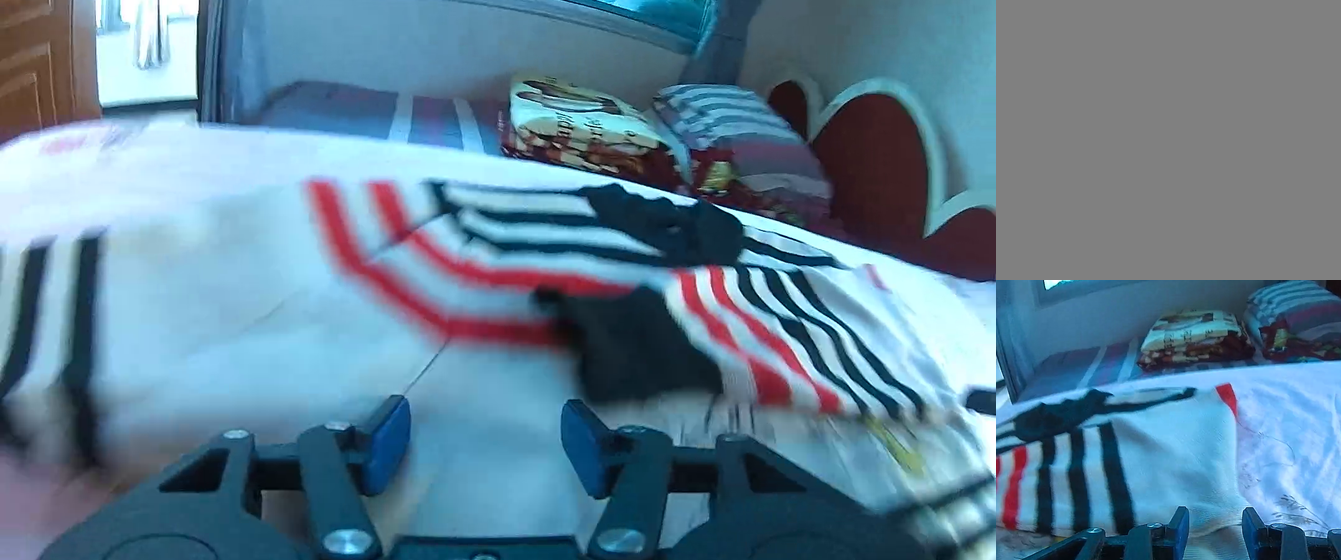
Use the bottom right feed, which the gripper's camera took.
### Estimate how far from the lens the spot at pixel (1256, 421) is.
approx. 28.8cm

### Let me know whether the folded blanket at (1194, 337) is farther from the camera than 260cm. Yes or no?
no

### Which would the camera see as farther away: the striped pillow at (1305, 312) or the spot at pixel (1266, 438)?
the striped pillow at (1305, 312)

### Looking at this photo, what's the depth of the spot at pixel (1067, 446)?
approx. 29.9cm

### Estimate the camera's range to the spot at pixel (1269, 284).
approx. 155.6cm

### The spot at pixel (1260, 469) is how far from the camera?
approx. 22.6cm

